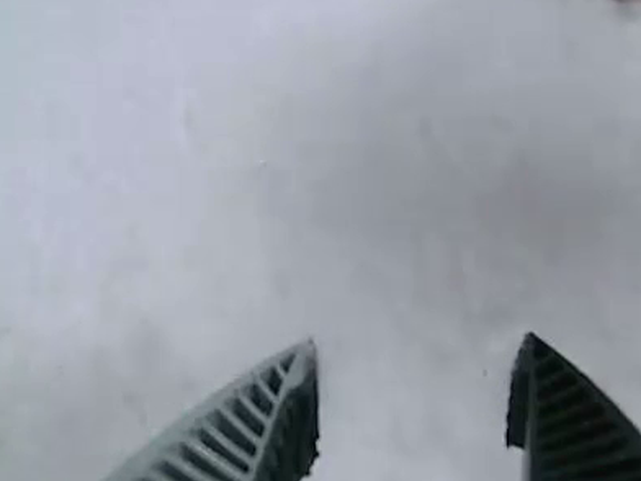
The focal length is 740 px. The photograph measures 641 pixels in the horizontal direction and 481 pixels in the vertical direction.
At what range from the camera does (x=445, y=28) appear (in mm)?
236

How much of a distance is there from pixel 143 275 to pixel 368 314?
0.068 m

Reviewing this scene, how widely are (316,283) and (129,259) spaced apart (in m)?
0.057

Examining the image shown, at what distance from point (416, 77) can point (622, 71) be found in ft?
0.206

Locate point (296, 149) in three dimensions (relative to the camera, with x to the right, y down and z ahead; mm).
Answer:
(-7, -28, 229)

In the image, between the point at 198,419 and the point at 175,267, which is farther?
the point at 175,267

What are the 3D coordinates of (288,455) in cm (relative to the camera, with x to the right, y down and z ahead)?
(-0.5, 3.2, 11.1)

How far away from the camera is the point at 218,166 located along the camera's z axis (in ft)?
0.758

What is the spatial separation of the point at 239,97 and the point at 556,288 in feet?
0.379

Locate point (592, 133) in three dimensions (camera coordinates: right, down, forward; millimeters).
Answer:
(81, -32, 214)

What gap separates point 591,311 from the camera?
196 mm

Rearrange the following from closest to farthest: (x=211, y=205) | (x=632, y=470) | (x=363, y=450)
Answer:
(x=632, y=470)
(x=363, y=450)
(x=211, y=205)

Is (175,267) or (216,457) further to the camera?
(175,267)

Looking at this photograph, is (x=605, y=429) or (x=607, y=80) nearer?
(x=605, y=429)

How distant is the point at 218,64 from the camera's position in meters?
0.245

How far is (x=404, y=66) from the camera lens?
233 millimetres

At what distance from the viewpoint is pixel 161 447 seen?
4.00 inches

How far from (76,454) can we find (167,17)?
144 millimetres

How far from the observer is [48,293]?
22.4 centimetres

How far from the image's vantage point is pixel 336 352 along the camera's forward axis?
0.203 m

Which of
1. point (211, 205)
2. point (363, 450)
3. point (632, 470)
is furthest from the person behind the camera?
point (211, 205)

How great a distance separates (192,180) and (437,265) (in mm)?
81

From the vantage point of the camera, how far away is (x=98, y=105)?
247 mm
